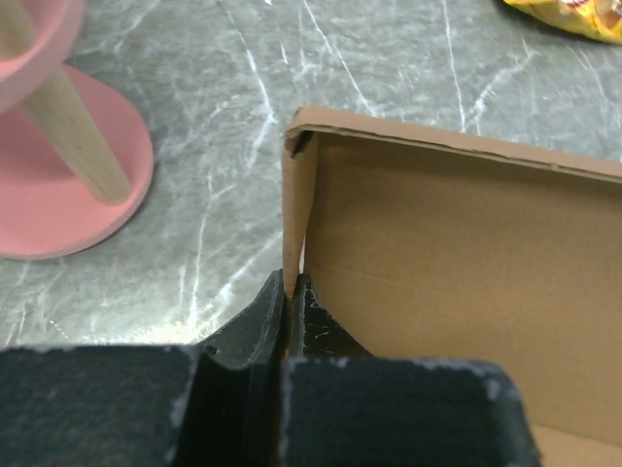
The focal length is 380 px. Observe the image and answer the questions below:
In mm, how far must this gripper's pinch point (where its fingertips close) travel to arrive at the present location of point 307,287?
26

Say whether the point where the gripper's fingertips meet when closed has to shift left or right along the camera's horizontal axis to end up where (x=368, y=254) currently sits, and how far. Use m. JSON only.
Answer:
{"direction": "right", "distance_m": 0.031}

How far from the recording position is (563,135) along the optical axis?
481 millimetres

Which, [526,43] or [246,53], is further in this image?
[526,43]

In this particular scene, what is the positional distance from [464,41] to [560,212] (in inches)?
17.28

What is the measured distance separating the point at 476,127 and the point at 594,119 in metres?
0.183

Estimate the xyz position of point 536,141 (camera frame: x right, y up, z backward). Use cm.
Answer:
(28.3, 11.7, -46.9)

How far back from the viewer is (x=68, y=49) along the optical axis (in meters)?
0.191

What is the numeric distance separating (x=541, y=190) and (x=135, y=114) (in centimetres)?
34.3

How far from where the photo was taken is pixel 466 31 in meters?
0.512

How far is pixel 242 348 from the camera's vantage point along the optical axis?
7.7cm

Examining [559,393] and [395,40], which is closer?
[559,393]

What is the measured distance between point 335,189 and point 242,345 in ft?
0.276

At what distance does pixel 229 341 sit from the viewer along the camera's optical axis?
3.16 inches

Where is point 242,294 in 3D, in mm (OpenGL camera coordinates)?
(-61, -53, -346)

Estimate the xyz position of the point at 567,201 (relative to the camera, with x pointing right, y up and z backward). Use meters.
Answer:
(0.108, 0.014, -0.157)

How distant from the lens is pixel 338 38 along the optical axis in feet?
1.535

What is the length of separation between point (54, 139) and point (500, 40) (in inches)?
21.68

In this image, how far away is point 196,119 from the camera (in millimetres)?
396

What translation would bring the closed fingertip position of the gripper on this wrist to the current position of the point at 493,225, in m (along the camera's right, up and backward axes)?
(0.084, 0.022, -0.012)

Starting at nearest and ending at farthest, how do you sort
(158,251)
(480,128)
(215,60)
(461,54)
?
(158,251) → (215,60) → (480,128) → (461,54)

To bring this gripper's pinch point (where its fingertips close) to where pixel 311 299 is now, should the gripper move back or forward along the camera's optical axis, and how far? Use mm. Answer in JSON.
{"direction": "back", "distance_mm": 37}

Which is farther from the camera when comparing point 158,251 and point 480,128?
point 480,128

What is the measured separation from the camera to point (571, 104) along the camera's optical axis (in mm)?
502

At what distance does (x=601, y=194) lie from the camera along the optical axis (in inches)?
6.17

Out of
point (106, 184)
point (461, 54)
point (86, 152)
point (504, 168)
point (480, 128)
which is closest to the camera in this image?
point (504, 168)
